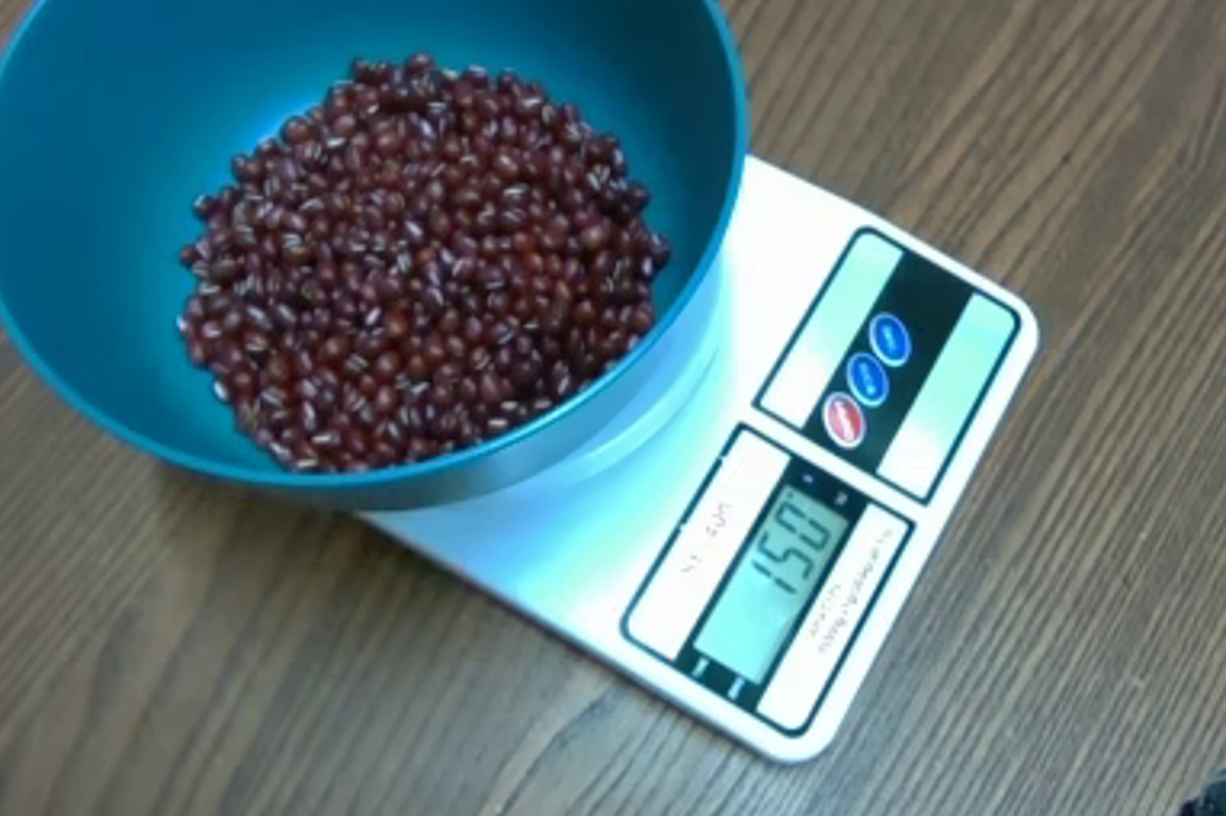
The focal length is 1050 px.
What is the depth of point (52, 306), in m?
0.224
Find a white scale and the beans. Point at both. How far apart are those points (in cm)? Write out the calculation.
White scale: at (945, 425), depth ≈ 29.2 cm
Beans: at (422, 255), depth ≈ 26.3 cm
Difference in the image plane ≈ 14.5 cm
Depth difference = 29.2 - 26.3 = 2.9 cm
Distance = sqrt(difference in the image plane^2 + depth difference^2) = sqrt(14.5^2 + 2.9^2) = 14.8 cm
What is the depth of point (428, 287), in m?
0.260
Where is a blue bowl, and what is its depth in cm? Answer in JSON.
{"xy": [75, 248], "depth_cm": 24.4}
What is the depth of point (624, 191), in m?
0.279
